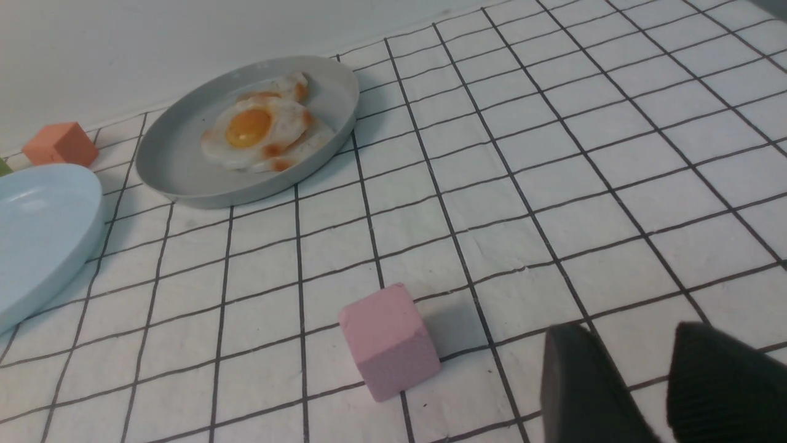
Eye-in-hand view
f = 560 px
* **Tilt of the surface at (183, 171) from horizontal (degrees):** 9
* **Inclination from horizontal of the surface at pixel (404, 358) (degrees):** 89
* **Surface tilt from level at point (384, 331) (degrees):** 1
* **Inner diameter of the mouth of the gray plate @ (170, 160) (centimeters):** 17.5
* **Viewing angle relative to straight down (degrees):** 48
